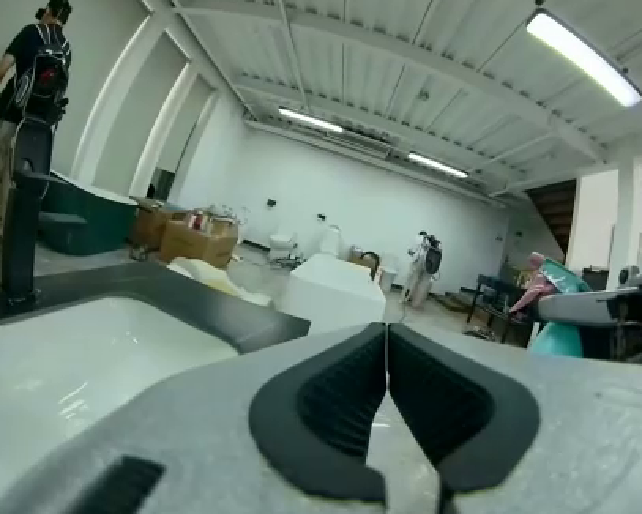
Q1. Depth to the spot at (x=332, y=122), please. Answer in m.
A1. Around 3.71 m

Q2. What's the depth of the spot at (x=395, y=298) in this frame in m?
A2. Around 4.15 m

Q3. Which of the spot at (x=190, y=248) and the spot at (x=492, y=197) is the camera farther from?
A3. The spot at (x=492, y=197)

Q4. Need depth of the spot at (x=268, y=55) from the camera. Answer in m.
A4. Around 2.71 m

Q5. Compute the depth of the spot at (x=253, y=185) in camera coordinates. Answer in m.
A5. Around 4.94 m

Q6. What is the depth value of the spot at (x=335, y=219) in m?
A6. Around 4.86 m

